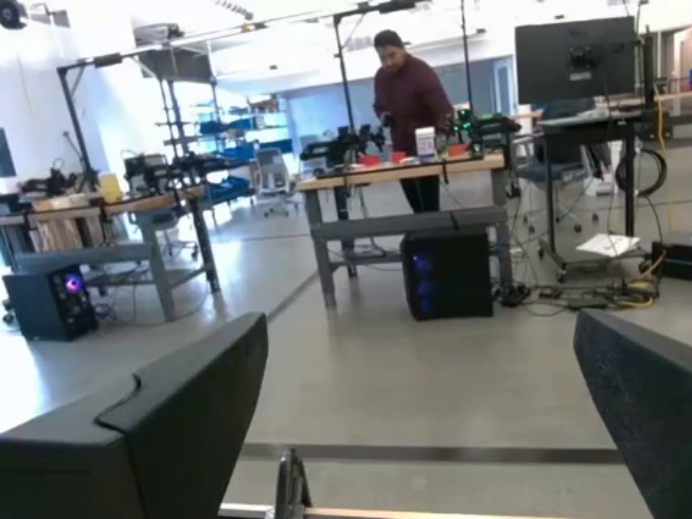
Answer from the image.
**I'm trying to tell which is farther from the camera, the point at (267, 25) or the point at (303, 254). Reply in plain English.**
The more distant is the point at (267, 25).

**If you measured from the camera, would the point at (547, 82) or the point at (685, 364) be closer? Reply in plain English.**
The nearer one is the point at (685, 364).

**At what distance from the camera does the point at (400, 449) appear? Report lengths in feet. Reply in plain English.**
It's roughly 4.7 ft from the lens.

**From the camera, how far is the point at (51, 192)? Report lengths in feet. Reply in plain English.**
I'd say 9.6 ft.

